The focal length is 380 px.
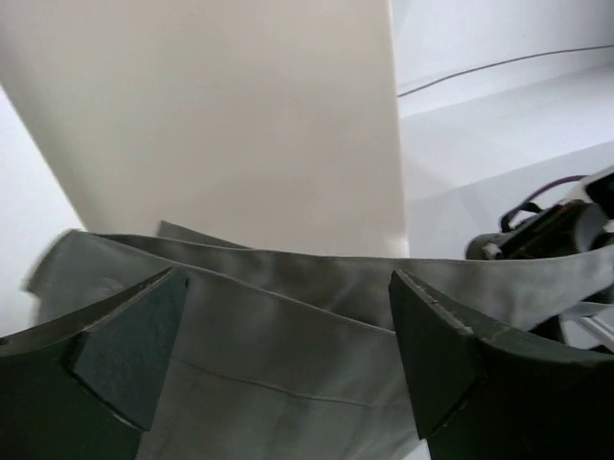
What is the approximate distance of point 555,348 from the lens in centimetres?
7.2

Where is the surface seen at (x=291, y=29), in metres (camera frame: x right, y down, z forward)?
(-0.013, -0.306, 0.559)

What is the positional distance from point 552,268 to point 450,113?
127.0 cm

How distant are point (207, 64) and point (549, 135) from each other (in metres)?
0.972

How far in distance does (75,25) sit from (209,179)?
0.904 feet

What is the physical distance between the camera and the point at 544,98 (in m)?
1.288

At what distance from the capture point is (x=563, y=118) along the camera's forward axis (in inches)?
44.23

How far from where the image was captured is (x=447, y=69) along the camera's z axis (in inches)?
52.34

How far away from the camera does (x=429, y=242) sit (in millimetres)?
962

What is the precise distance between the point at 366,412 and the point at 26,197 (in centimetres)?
47.2

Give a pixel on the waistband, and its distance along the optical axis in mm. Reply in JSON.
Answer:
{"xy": [289, 364], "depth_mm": 169}

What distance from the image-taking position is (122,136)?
56.9 cm

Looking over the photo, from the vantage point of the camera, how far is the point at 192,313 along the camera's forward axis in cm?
16.1

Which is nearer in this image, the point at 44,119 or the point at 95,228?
the point at 44,119

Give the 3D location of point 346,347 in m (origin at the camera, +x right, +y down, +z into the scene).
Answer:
(0.021, 0.052, 0.171)

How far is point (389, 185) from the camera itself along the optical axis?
0.744 metres

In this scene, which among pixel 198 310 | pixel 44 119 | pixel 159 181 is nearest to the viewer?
pixel 198 310
